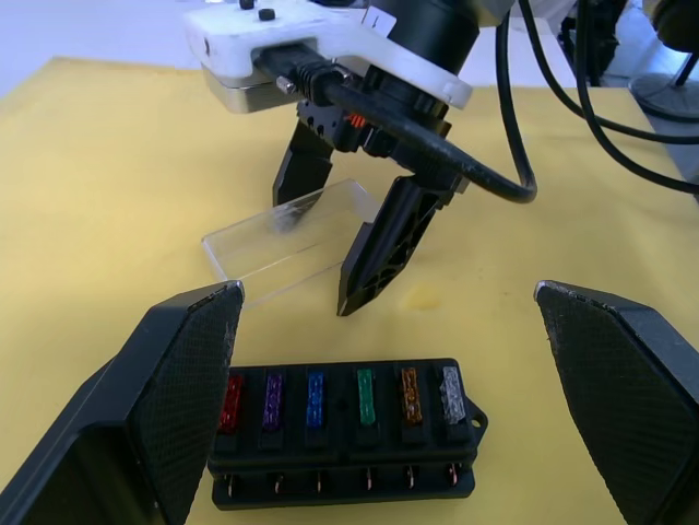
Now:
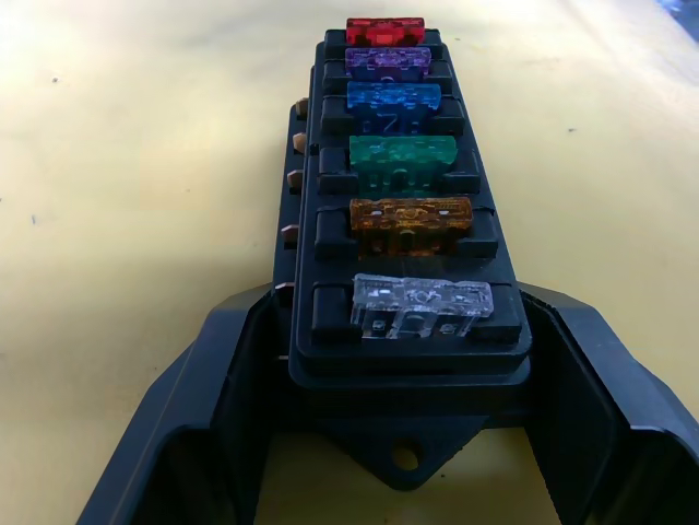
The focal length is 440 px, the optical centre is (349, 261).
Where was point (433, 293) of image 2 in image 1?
out of view
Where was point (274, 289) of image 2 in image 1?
on the gripper
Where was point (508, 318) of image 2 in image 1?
on the gripper
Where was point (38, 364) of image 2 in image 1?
out of view
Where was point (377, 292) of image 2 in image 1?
out of view
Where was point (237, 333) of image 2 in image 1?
on the gripper
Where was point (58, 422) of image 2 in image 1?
out of view
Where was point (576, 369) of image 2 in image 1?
on the gripper
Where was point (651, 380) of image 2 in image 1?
on the gripper
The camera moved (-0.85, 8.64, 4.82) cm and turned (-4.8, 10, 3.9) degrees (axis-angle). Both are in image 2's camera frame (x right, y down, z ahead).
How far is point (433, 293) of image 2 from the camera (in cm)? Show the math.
Match in image 1: out of view, so can't triangulate
Depth by eye ≈ 6.6 cm
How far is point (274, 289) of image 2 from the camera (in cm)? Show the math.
Match in image 1: it moves with the camera, so can't triangulate
Depth by eye ≈ 8.5 cm
